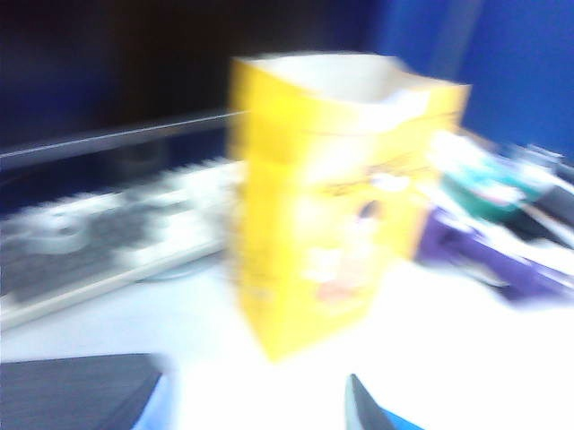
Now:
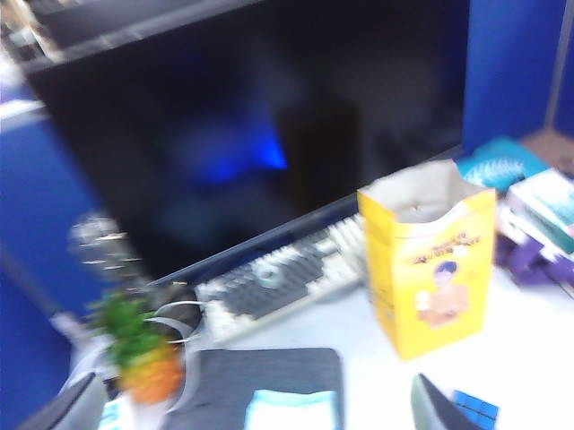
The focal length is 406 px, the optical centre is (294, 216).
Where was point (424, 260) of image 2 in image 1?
[344, 191]
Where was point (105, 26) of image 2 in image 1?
out of view
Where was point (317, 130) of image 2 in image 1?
out of view
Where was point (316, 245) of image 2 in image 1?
[151, 192]
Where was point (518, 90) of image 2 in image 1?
[414, 49]
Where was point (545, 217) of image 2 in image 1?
[458, 180]
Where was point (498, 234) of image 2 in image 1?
hidden
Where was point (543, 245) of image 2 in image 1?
[453, 216]
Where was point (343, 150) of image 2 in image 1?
[215, 18]
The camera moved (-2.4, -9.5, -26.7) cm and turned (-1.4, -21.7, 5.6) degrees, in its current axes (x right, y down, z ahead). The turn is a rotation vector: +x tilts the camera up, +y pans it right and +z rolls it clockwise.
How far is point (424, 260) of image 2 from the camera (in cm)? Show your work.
In image 1: (344, 191)
Lens distortion: small
With the camera's turn undone = (344, 191) rotated by (1.4, 21.7, -5.6) degrees = (513, 163)
Shift in y = 163 - 260 = -97 px
Pixels from centre = 163 - 216 = -53 px
Depth = (focal length · move down - pixels from centre · move ahead) / shift = (406 · (-9.5) - (-53) · (-26.7)) / (-97) = (-3857 - 1415.1) / (-97) = -5272.1 / (-97) = 54.4 cm
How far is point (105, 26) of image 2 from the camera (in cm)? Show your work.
In image 1: out of view, so can't triangulate
Depth ≈ 66.3 cm
